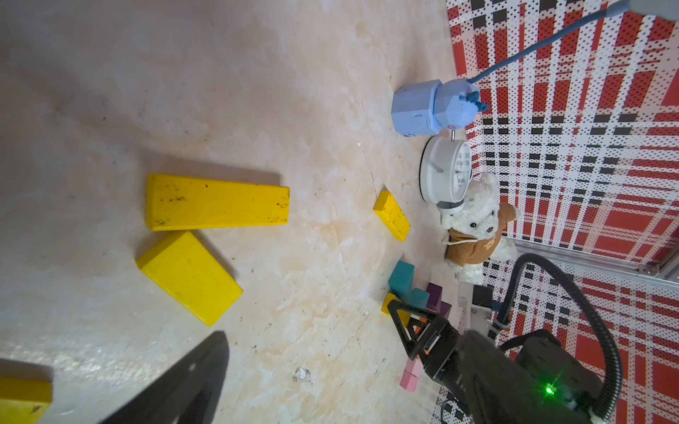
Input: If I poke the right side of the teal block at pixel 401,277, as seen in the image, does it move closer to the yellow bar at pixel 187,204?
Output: yes
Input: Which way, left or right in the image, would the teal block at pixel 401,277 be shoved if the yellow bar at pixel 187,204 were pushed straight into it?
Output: right
